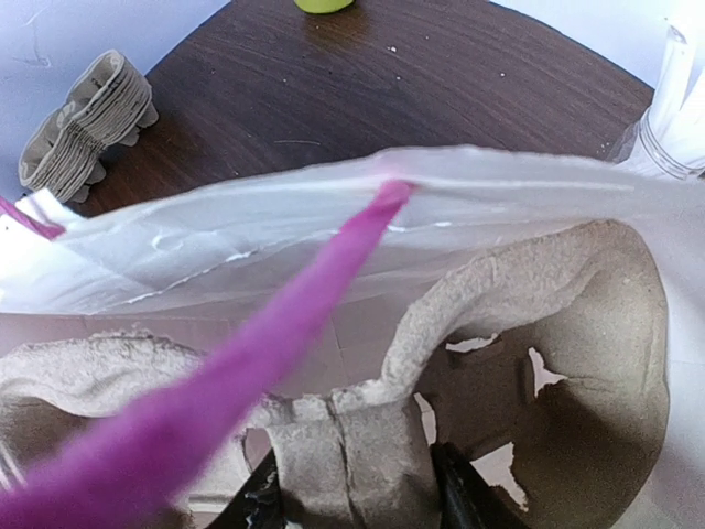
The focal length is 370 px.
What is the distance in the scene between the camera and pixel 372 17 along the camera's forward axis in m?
0.44

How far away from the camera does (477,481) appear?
0.226 ft

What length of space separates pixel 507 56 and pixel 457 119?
12.6 cm

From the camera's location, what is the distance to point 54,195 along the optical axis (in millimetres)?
377

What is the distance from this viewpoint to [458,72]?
1.268ft

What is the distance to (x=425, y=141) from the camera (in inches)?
14.35

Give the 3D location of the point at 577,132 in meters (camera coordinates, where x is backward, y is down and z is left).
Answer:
(-0.338, -0.138, -0.236)

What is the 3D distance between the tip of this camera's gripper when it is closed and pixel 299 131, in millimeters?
371

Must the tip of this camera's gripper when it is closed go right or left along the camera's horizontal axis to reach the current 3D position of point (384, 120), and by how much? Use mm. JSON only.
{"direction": "right", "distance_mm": 28}

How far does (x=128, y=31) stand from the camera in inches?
18.49

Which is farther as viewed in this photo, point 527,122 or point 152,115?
point 152,115

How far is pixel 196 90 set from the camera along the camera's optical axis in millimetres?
461

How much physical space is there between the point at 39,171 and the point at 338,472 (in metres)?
0.50

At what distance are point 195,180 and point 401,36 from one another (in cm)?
31.5

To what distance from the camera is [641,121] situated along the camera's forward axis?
0.20 m

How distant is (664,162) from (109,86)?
550mm

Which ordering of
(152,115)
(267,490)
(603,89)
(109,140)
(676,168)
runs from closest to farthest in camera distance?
(267,490) < (676,168) < (603,89) < (109,140) < (152,115)

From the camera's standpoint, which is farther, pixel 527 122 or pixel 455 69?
pixel 455 69

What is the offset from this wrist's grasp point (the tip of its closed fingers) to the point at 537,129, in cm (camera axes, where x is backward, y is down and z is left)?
(-25.5, -19.4, -18.7)

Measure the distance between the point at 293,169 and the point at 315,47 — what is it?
0.20 m

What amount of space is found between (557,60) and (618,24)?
102mm

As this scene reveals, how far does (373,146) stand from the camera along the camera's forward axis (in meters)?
0.37

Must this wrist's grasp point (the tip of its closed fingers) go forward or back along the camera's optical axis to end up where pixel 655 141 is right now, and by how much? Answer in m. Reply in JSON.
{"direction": "forward", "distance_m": 0.100}

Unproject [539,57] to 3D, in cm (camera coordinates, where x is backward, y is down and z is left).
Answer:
(-37.6, -25.0, -22.3)

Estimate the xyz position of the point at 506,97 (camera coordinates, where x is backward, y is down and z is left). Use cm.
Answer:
(-36.5, -18.2, -16.4)

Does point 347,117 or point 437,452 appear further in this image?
point 347,117

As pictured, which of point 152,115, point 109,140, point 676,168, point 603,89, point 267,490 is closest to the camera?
point 267,490
